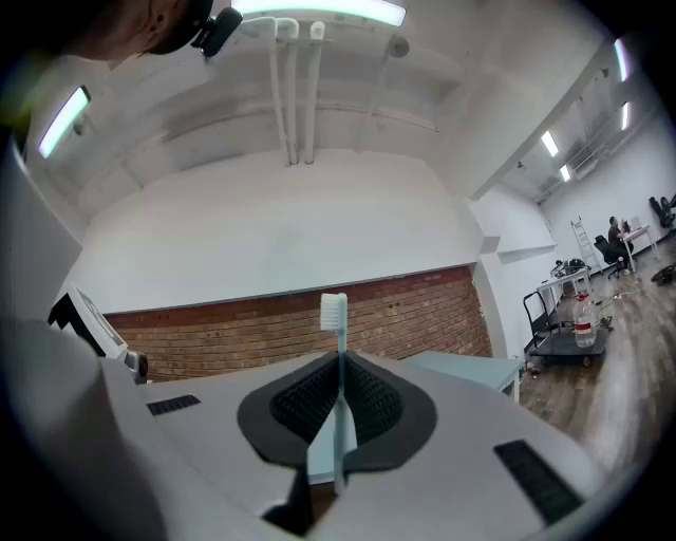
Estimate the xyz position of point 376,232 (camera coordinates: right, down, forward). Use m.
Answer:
(0.307, -0.343, 1.355)

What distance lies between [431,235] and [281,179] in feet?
5.28

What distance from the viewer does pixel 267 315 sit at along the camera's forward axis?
3.698ft

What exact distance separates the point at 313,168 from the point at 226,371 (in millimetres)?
2033

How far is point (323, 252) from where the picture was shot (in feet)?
3.98

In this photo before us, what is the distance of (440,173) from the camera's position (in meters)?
1.84

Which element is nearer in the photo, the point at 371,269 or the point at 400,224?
the point at 371,269

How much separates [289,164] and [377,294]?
1.63 meters

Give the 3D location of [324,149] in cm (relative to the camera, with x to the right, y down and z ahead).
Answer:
(-20.5, -152.0, 168.8)

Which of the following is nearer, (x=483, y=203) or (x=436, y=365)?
(x=436, y=365)

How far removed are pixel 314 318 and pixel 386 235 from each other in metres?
0.93

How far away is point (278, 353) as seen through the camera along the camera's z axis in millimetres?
1052

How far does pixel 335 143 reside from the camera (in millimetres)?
1659

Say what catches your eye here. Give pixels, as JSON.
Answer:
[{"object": "fluorescent tube", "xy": [334, 5]}, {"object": "pale-green plastic toothbrush", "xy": [334, 312]}]

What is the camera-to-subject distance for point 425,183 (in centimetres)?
177.7

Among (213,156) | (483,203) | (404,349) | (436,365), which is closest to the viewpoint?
(436,365)

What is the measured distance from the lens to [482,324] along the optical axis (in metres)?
1.41

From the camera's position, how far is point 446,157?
1.67 m
